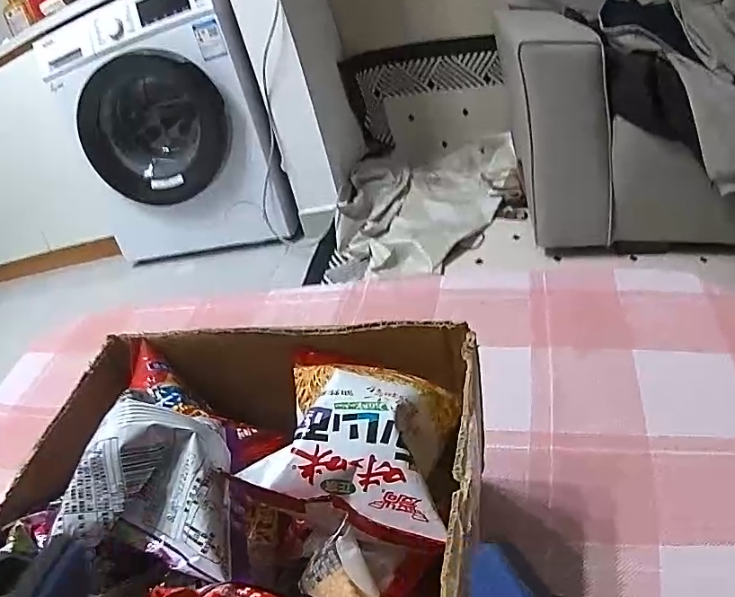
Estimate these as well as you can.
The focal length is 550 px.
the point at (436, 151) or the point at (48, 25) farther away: point at (436, 151)
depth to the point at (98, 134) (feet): 6
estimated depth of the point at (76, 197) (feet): 7
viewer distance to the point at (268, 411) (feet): 1
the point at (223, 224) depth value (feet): 7
